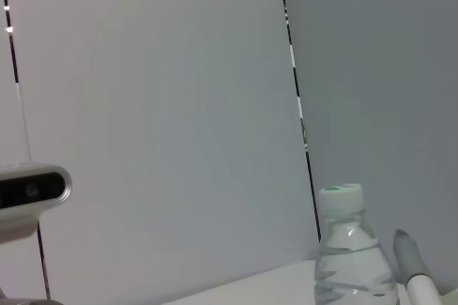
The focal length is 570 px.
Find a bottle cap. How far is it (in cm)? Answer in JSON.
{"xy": [339, 201], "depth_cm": 39.3}
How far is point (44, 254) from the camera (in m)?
0.724
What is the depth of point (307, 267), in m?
0.849
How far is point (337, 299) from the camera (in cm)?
38.6
